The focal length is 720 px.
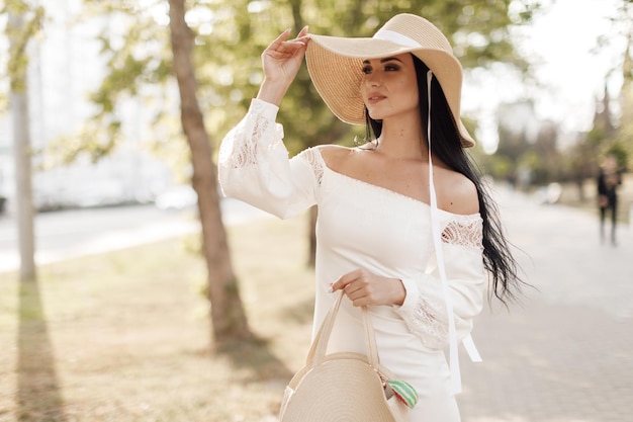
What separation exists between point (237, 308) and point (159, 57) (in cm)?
414

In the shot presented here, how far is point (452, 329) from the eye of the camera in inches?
88.0

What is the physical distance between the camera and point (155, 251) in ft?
67.4

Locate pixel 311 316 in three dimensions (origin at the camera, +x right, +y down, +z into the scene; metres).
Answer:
(-0.07, 1.51, 10.27)

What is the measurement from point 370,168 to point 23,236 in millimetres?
13488

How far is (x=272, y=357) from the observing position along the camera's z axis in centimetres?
771

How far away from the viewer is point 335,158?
2482 mm

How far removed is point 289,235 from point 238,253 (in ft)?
20.2

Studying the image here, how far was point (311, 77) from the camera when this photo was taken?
9.07 ft

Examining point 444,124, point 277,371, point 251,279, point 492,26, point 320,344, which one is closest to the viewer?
point 320,344

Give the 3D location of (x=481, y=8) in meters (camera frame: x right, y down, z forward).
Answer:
(1.84, -2.25, 7.97)

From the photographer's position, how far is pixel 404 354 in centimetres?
228

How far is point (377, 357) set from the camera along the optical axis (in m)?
2.14

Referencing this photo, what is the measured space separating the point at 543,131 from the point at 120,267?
44377 millimetres

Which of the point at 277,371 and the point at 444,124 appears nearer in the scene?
the point at 444,124

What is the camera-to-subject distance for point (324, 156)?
249 cm

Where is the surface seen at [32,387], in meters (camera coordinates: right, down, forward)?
(-2.53, 1.57, 6.40)

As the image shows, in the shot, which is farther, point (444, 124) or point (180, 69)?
point (180, 69)

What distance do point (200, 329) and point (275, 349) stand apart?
86.9 inches

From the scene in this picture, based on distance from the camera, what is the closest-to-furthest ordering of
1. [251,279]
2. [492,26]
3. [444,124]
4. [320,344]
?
1. [320,344]
2. [444,124]
3. [492,26]
4. [251,279]

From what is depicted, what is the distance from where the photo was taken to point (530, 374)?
6574 millimetres

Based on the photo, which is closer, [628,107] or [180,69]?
[180,69]

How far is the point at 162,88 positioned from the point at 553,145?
45.5 m
